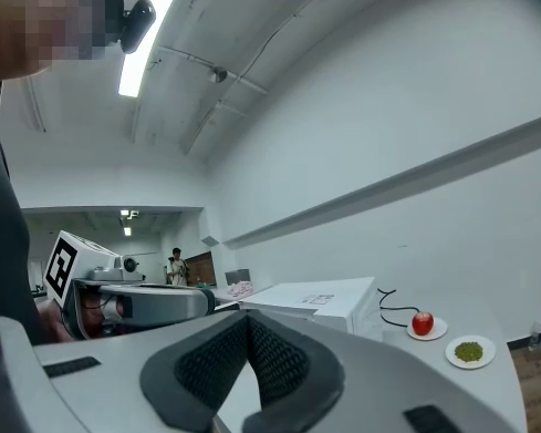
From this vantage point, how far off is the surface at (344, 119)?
~1298 mm
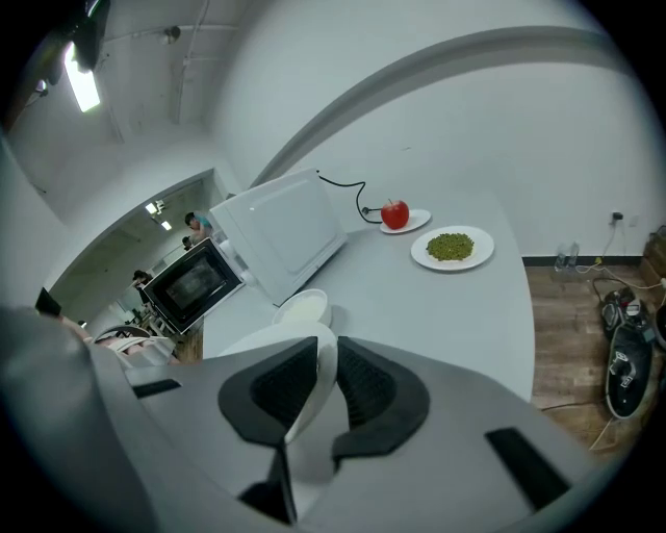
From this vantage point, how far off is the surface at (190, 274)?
~517 mm
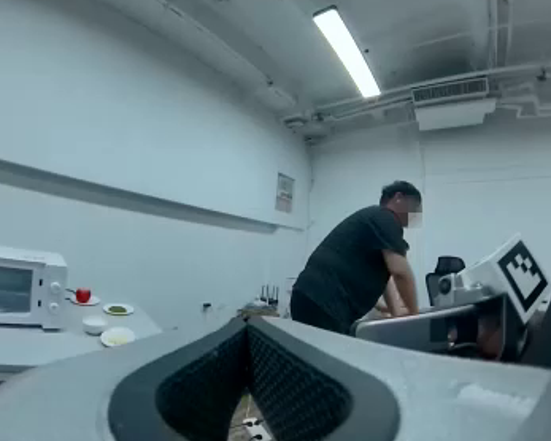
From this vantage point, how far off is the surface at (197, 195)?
~2360 mm
